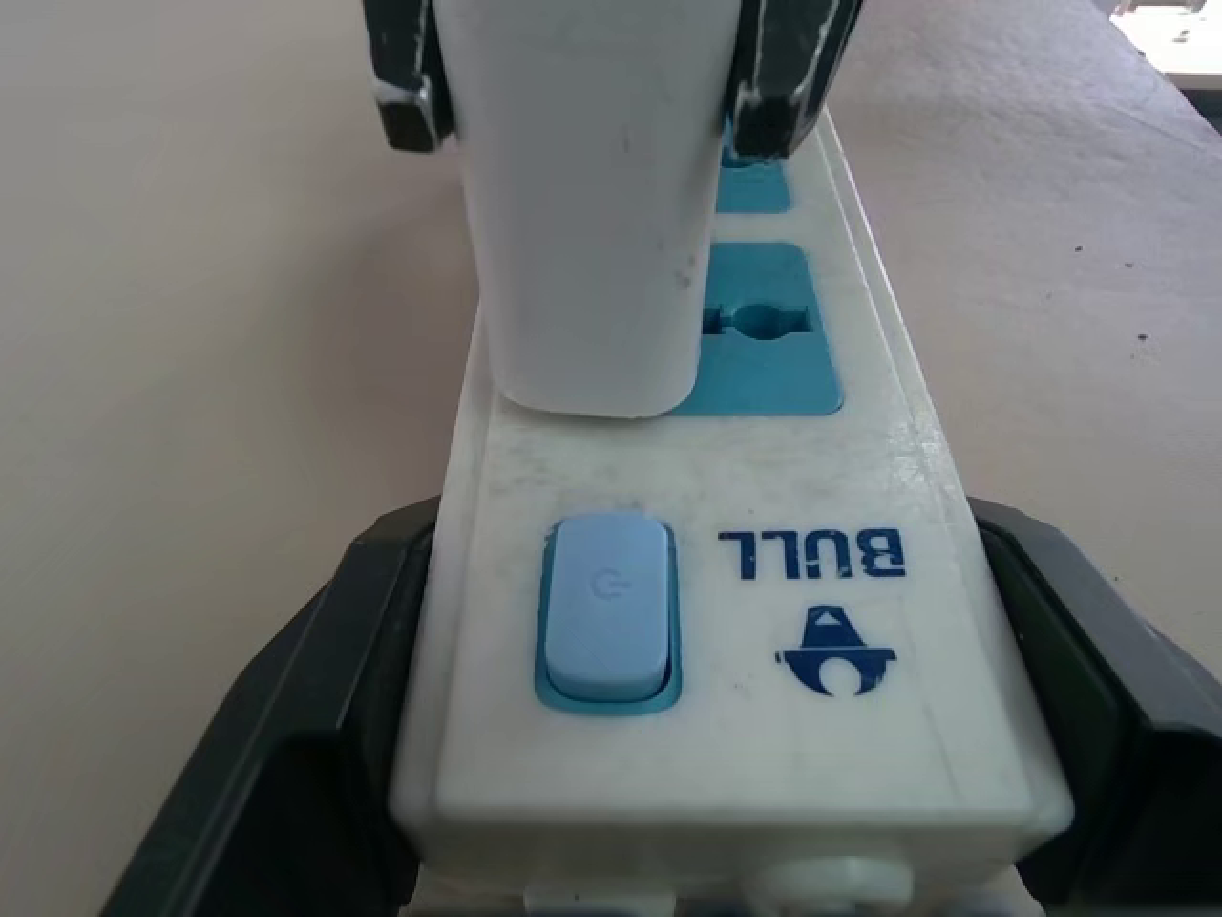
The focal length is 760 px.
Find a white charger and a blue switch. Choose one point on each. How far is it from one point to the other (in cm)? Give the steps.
White charger: pixel (581, 211), depth ≈ 6.9 cm
Blue switch: pixel (608, 608), depth ≈ 7.0 cm
Offset in the image plane ≈ 3.6 cm
Depth offset = 7.0 - 6.9 = 0.1 cm
Straight-line distance = sqrt(offset in the image plane^2 + depth offset^2) = sqrt(3.6^2 + 0.1^2) = 3.6 cm
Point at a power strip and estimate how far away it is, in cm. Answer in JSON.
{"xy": [841, 633], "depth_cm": 7.1}
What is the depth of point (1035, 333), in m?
0.15
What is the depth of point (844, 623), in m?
0.07
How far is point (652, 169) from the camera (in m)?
0.07
